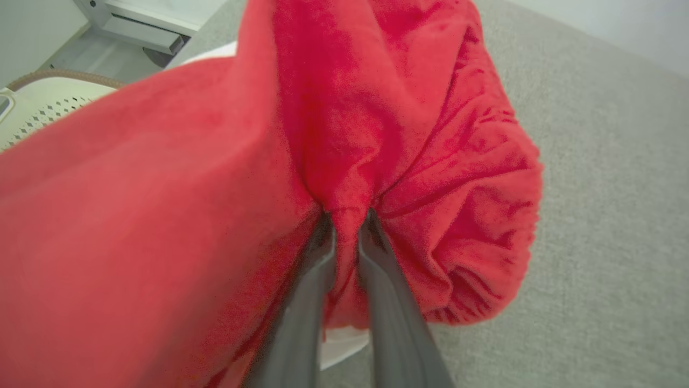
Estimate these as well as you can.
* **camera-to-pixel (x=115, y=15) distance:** 49 cm
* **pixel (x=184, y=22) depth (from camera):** 50 cm
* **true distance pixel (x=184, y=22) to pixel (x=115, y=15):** 14 cm
